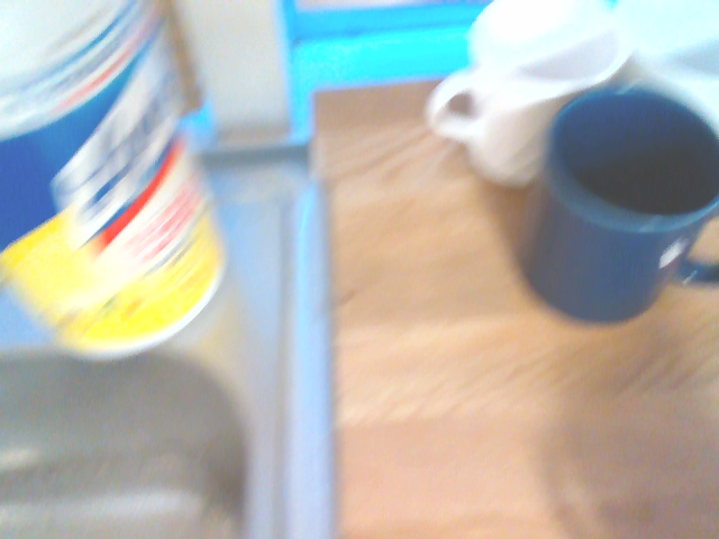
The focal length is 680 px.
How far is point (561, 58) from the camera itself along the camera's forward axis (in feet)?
1.288

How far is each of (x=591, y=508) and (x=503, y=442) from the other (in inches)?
1.86

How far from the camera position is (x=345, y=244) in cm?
39.2

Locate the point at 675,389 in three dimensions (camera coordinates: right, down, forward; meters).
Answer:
(0.156, 0.063, 0.342)

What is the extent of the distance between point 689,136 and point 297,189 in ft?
0.713

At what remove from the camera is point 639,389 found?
1.124 ft

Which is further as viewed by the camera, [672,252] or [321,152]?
[321,152]

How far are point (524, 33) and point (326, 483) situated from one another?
270 millimetres

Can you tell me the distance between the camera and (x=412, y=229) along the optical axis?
394 millimetres

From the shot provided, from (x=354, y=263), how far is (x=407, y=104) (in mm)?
124

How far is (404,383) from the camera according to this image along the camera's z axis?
0.348 metres

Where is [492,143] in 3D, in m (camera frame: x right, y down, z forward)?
(0.077, -0.070, 0.399)

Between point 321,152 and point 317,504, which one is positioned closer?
point 317,504

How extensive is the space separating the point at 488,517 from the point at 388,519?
46mm

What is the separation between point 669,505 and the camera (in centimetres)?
31.4

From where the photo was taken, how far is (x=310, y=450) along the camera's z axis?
331 millimetres

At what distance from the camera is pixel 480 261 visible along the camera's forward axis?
382mm

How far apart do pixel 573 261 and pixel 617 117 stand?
0.085 meters

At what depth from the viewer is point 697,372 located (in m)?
0.346

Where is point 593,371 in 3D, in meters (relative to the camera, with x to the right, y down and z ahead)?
(0.118, 0.055, 0.348)
